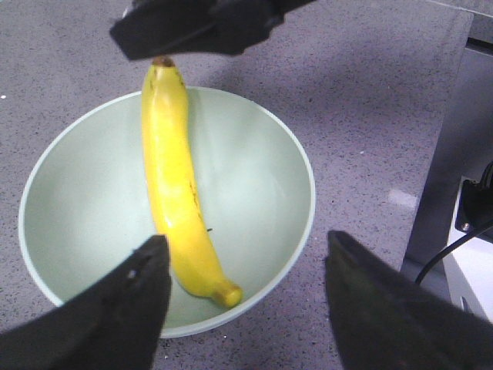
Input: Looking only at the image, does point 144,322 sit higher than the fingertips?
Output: No.
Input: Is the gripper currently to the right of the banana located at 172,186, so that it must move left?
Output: Yes.
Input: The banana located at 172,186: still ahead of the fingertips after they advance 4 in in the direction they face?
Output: Yes.
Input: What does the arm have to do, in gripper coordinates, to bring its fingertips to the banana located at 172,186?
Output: Left: 2.1 in, down: 1.6 in, forward: 6.6 in.
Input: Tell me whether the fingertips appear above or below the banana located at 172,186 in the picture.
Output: Below.
